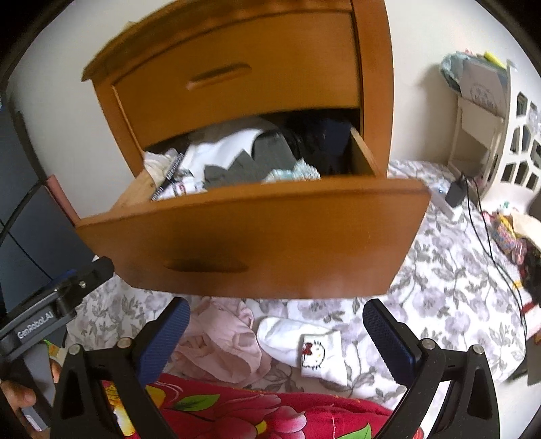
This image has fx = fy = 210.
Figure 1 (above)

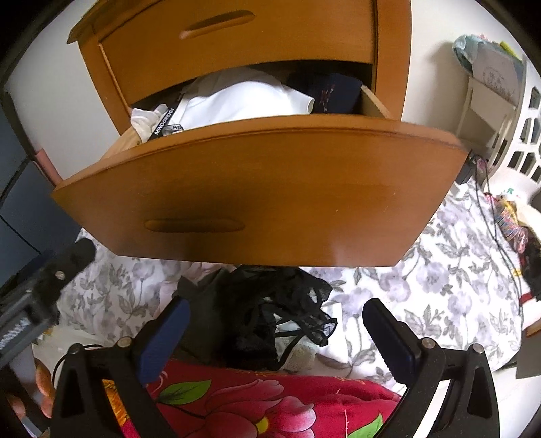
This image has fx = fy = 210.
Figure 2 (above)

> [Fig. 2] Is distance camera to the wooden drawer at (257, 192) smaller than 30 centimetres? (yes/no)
yes
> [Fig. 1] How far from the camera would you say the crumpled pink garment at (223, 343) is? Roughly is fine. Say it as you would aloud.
twenty-seven centimetres
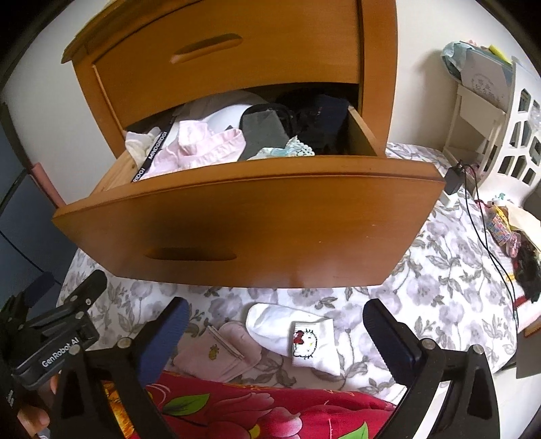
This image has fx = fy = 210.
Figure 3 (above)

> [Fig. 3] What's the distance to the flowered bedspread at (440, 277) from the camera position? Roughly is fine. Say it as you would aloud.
thirty centimetres
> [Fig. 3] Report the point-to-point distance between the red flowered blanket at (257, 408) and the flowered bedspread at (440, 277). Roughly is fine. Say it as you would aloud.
thirty-nine centimetres
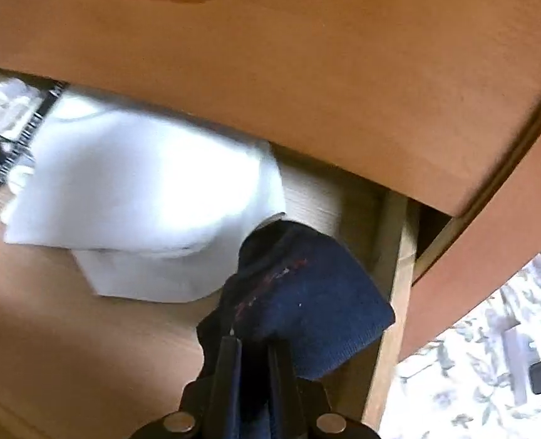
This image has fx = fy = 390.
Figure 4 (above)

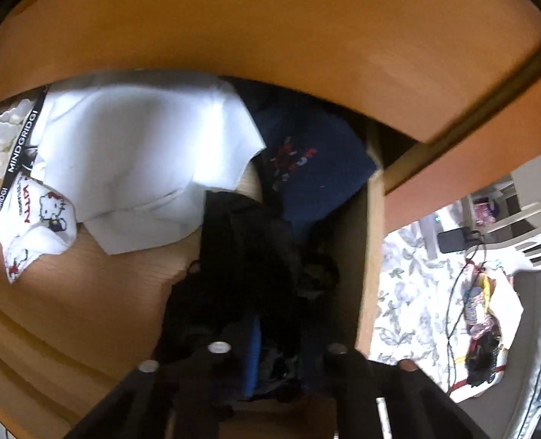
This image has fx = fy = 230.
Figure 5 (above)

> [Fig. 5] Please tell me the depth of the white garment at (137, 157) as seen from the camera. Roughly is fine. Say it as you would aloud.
thirteen centimetres
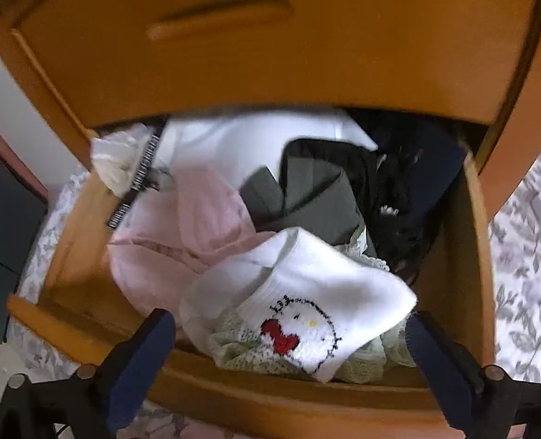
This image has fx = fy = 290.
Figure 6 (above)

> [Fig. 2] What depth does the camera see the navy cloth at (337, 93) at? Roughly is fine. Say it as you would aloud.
twenty-one centimetres
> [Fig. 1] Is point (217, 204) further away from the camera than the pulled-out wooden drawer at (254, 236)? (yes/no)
no
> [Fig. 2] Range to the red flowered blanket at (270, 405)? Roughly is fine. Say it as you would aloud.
nine centimetres
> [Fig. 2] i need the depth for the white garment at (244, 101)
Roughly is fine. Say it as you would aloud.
twenty-three centimetres
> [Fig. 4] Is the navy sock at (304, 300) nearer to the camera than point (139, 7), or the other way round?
the navy sock at (304, 300)
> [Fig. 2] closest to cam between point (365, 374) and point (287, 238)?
point (287, 238)
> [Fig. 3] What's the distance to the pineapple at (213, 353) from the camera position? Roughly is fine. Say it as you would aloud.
twenty-eight centimetres
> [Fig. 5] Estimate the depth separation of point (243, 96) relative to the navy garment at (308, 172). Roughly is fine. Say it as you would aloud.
three centimetres
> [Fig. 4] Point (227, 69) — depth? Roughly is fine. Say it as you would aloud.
seventeen centimetres
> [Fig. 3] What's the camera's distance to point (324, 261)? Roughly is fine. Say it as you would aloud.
seventeen centimetres
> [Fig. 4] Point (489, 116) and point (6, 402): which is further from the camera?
point (6, 402)
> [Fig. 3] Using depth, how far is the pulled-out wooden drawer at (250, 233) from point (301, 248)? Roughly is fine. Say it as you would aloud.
four centimetres
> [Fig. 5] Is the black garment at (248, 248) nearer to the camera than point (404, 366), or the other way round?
point (404, 366)
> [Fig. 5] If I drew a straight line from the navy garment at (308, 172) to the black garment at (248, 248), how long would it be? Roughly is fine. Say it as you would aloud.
five centimetres
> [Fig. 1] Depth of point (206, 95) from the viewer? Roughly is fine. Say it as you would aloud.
twenty-four centimetres
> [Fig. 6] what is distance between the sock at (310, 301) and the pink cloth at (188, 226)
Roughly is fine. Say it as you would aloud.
nine centimetres
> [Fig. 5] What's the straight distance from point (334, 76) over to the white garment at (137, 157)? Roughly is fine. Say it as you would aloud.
twelve centimetres
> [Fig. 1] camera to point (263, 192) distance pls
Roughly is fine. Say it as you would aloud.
thirteen centimetres
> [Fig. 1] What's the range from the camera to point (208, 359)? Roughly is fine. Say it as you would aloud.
twenty-nine centimetres
